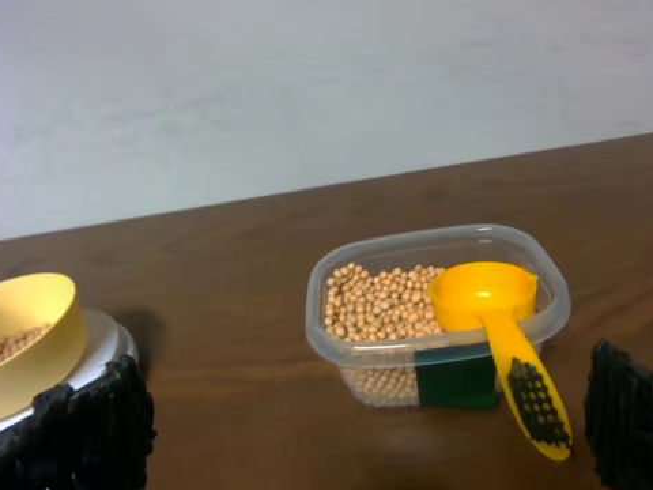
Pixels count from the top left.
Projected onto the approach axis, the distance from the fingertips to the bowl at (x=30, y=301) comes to 0.223 metres.
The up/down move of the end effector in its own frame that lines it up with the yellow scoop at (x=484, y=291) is 0.080 metres down.
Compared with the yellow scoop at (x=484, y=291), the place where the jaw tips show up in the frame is lower.
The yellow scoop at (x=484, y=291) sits 0.216 metres from the gripper's fingertips.
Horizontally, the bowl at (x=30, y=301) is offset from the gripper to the left.
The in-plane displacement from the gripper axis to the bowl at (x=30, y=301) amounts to 0.261 metres left and 0.115 metres down.
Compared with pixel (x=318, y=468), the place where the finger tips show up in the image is higher.
